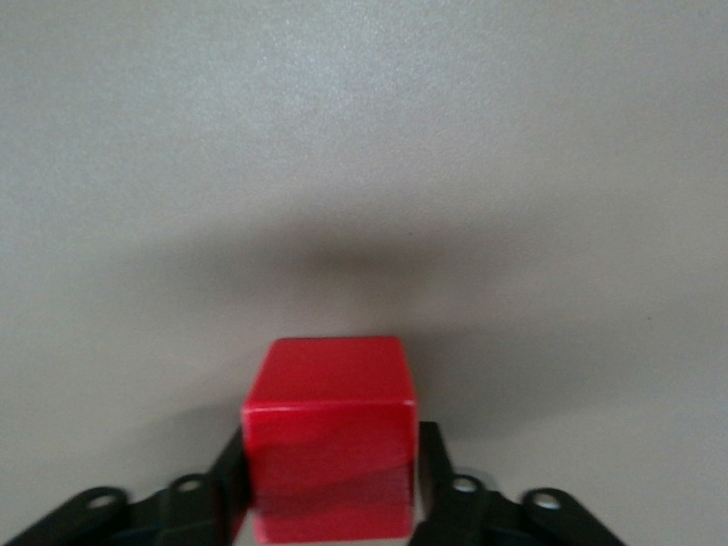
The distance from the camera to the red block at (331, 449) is 5 in.
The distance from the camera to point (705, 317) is 6 in.
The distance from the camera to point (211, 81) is 5 in.
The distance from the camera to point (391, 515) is 5 in.
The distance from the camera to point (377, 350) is 6 in.
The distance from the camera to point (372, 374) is 5 in.
